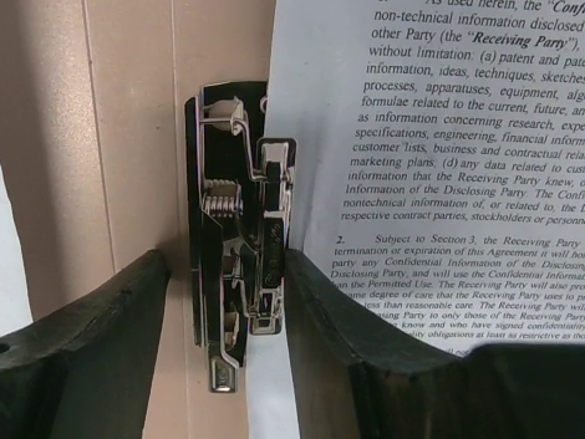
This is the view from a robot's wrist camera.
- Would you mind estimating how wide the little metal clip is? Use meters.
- Something like 0.028m.
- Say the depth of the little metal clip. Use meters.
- Roughly 0.139m from the viewpoint.
